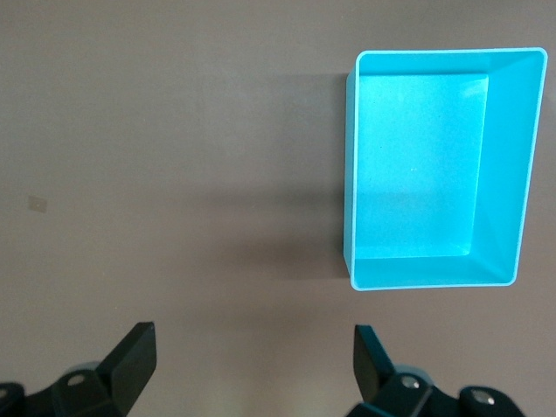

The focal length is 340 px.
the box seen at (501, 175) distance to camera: 494 mm
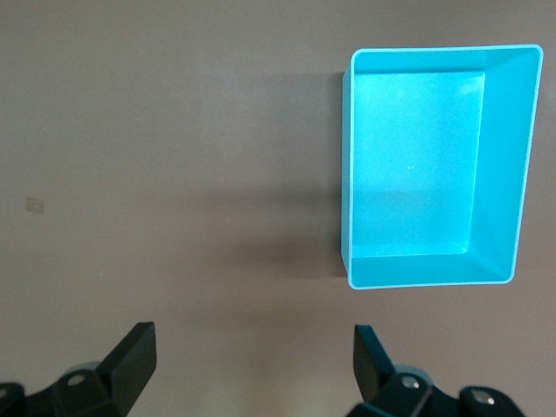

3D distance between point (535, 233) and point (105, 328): 765 mm
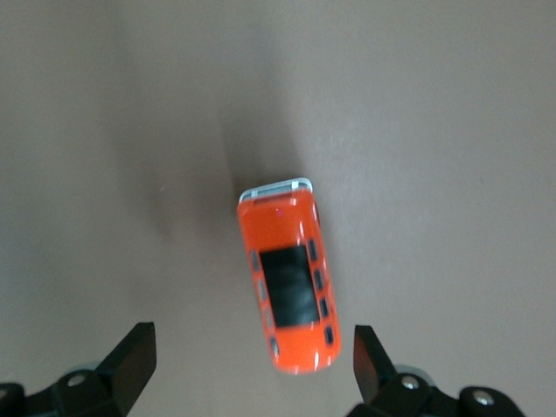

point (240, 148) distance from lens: 238 mm
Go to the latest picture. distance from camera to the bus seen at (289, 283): 190 mm
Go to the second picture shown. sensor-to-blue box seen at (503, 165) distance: 482 mm
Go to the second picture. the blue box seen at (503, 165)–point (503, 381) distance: 429 mm
